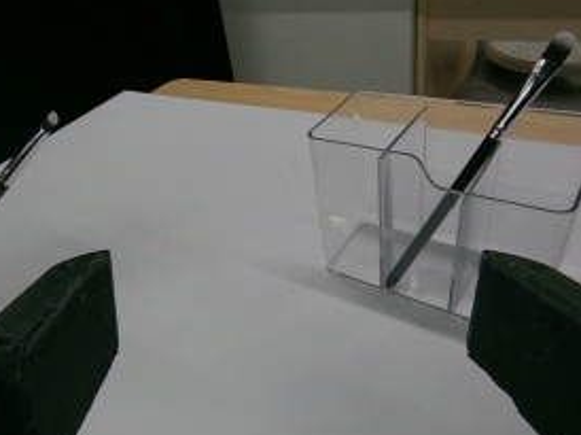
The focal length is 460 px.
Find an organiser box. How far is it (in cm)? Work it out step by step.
Pixel: (389, 194)
Opposite edges: (317, 194), (572, 220)
Span in the image = sqrt((572 - 317)**2 + (220 - 194)**2) = 256 px
True span ~ 12.5 cm
Depth = focal length * true span / span in the image = 460 * 12.5 / 256 = 22.5 cm
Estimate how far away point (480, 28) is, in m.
1.30
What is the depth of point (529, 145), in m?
0.23
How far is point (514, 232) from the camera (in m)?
0.20
